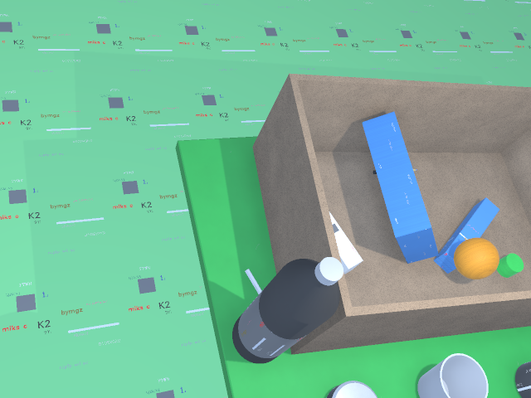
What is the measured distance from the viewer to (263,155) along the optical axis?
3.414 ft

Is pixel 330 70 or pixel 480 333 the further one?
pixel 330 70

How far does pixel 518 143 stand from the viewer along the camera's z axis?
1.238 meters

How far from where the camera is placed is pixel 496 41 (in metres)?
2.835

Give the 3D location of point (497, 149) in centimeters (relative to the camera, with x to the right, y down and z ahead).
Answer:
(51.7, -11.0, 126.8)

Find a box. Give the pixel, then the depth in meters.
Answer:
(467,230), 1.098 meters

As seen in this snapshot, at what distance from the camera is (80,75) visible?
6.671ft

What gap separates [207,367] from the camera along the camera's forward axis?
5.536 ft

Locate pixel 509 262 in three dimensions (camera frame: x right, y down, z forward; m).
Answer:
(0.473, 0.123, 1.105)

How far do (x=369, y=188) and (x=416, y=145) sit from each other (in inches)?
5.96

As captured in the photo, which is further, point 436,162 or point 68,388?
point 68,388

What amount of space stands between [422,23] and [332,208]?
6.445 ft

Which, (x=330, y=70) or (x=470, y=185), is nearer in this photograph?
(x=470, y=185)

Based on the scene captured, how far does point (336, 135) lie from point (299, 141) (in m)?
0.230

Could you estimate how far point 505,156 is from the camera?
4.178ft

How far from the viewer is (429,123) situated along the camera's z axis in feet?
3.643

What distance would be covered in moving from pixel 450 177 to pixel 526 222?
18.8 centimetres

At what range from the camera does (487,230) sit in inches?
46.01
